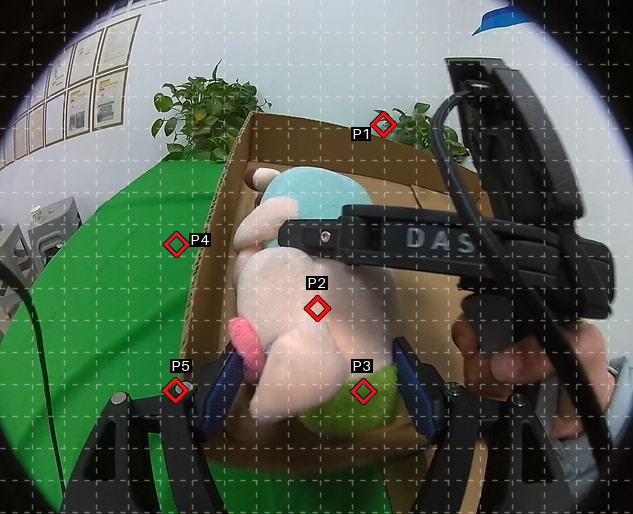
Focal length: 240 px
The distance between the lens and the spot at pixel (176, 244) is 32.0 centimeters.
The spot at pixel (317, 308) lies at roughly 9.5 centimeters from the camera.
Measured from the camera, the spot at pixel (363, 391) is 9.2 centimeters away.
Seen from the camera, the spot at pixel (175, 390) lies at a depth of 6.9 centimeters.
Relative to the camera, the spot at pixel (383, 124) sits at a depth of 108.7 centimeters.
